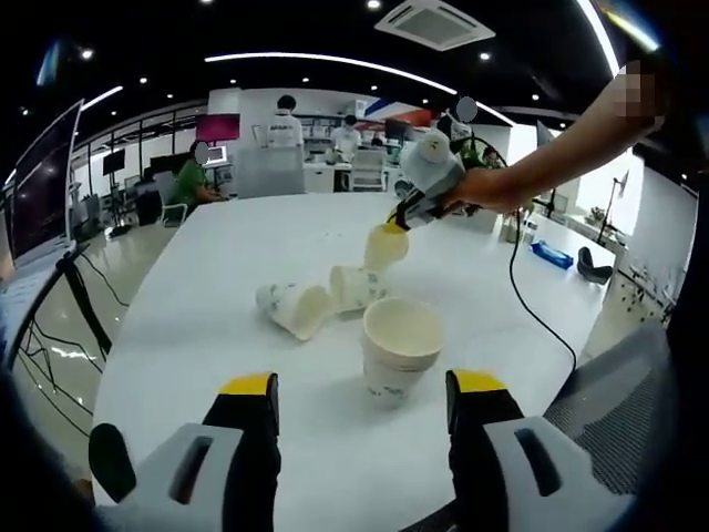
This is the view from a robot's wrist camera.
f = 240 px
Operator: What distance is the white counter @ (199, 333) from the camera at, in millimetres? Digits only.
Robot: 276
Operator: How far away from the viewer does the spot at pixel (382, 364) sit, in millimetres? Digits only.
Robot: 175
Operator: In this picture, how far from the camera is the spot at pixel (440, 96), in millimetres? Digits only.
Robot: 4689
